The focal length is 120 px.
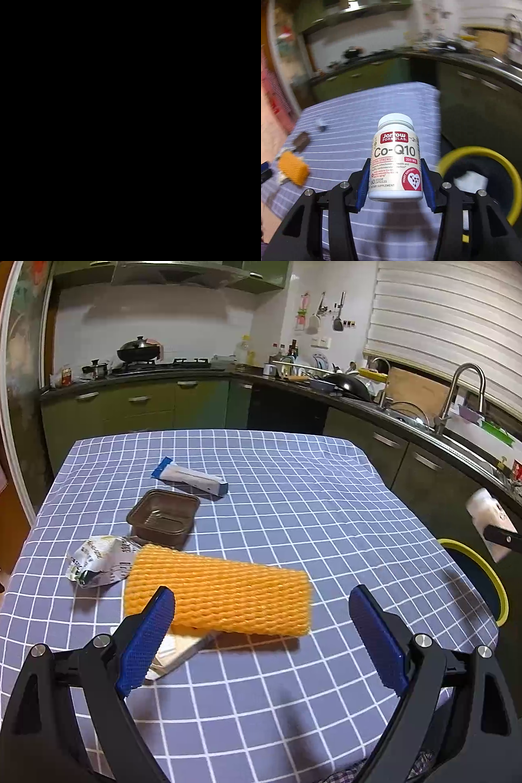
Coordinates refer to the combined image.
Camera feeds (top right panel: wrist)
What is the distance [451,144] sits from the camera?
1.062 meters

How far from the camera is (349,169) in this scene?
0.800 ft

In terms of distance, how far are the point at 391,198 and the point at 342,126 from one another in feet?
1.146

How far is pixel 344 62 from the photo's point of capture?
5.691ft

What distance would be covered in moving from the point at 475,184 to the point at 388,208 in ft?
0.803

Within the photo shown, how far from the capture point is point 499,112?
1.398ft

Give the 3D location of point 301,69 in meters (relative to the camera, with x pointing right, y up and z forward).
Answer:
(-1.185, 0.795, 1.153)

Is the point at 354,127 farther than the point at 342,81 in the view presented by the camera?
No

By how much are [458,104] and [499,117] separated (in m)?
0.348

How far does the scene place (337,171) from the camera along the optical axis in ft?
0.802

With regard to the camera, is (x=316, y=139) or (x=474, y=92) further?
(x=474, y=92)

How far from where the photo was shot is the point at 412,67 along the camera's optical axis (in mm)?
1256

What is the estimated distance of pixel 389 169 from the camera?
0.088m

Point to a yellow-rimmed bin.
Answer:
[503,180]

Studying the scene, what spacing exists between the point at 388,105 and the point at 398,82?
140.4 cm

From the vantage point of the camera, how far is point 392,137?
10.5 centimetres

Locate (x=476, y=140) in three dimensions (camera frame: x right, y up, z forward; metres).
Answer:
(0.557, -0.066, 0.664)

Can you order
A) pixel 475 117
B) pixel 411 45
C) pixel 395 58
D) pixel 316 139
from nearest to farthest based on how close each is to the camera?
pixel 316 139
pixel 475 117
pixel 395 58
pixel 411 45
